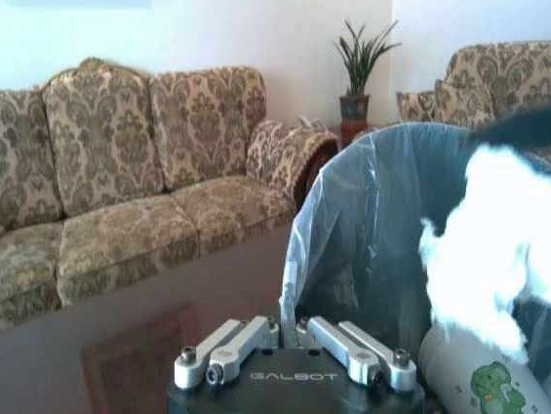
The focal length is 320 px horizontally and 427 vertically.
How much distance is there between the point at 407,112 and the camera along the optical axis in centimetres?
152.9

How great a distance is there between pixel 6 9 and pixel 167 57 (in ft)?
2.787

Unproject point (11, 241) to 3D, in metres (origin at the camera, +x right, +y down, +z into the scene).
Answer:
(-1.189, 0.117, 1.383)

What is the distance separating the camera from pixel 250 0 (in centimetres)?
233.0

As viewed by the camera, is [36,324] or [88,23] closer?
[36,324]

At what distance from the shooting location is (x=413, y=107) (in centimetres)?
154.0

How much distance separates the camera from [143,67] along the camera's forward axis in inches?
80.65

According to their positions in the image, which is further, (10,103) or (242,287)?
(10,103)

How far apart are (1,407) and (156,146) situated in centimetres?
138.0

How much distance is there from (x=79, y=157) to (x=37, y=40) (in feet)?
1.938

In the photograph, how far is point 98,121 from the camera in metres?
1.711

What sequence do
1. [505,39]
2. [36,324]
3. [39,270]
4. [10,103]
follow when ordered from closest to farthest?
[36,324]
[39,270]
[10,103]
[505,39]

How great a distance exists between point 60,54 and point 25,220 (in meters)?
0.768

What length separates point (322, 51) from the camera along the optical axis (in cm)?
273.1

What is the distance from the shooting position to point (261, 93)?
2148mm

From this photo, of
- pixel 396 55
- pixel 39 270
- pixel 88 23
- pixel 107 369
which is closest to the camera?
pixel 107 369

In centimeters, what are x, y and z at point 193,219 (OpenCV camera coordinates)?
(-40.3, 4.4, 154.3)

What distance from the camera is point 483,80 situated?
1.706 metres

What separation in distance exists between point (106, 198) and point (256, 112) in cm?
101.5

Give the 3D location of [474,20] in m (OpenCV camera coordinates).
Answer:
(1.531, -1.074, 2.466)

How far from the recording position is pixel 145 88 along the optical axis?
1.847m

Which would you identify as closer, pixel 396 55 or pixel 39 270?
pixel 39 270

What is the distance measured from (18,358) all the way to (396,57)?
3.235 m
